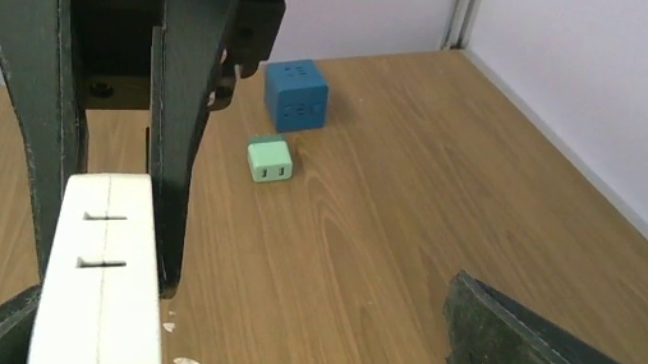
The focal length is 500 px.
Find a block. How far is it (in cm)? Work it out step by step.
Location: (95, 344)
Edge pixels: (38, 309), (159, 309)
Size in pixels = 159 - 38 = 121 px
True size ≈ 1.7 cm
Distance = focal length · true size / size in pixels = 500 · 1.7 / 121 = 7.0 cm
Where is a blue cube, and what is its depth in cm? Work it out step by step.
Location: (295, 96)
Edge pixels: (296, 60), (296, 130)
Size in pixels = 130 - 60 = 70 px
True size ≈ 8.1 cm
Distance = focal length · true size / size in pixels = 500 · 8.1 / 70 = 57.9 cm
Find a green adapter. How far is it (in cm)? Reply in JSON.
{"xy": [270, 159], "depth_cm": 50.7}
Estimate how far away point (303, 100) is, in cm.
55.7
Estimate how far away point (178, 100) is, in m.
0.116
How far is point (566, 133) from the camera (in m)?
0.590
